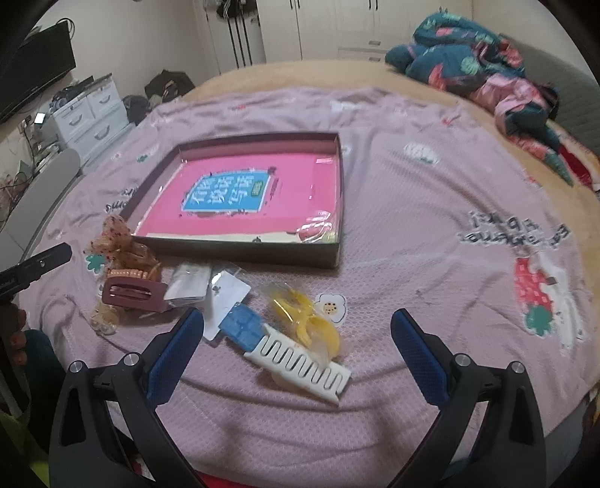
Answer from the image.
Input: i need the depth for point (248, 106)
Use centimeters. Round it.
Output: I'd say 53 centimeters.
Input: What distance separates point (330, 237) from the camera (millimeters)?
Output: I'd say 247 millimeters.
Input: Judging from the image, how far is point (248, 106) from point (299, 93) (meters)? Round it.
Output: About 0.14 meters, straight-line.
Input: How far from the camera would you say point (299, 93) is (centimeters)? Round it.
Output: The camera is 54 centimeters from point (299, 93).
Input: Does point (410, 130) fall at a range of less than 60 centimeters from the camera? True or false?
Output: true
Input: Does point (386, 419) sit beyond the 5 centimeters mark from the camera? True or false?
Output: true
